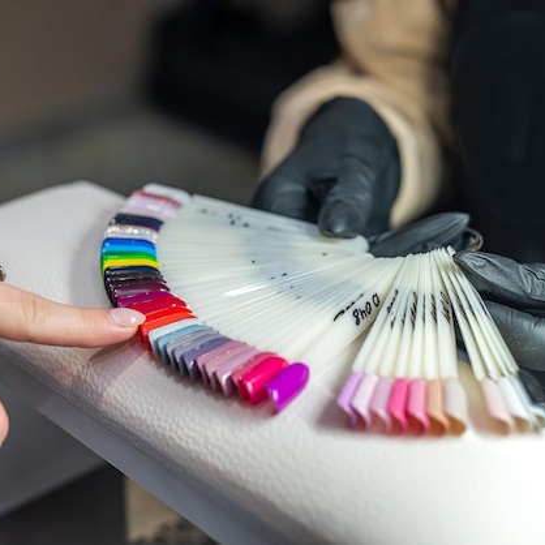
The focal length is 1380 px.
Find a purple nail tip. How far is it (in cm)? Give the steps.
Location: (287, 385)
Endpoints: (274, 406), (304, 364)
Size in pixels = √((304 − 274)² + (406 − 364)²) = 52 px
Physical size ≈ 2.0 cm
Depth = focal length × physical size ÷ size in pixels = 1380 × 2.0 ÷ 52 = 53.1 cm
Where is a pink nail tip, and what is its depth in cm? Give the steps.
Location: (399, 404)
Endpoints: (399, 378), (399, 432)
Size in pixels = 432 − 378 = 54 px
Physical size ≈ 2.1 cm
Depth = focal length × physical size ÷ size in pixels = 1380 × 2.1 ÷ 54 = 53.7 cm
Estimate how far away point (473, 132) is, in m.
0.82
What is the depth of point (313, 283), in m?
0.62
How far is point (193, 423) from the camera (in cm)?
55.7
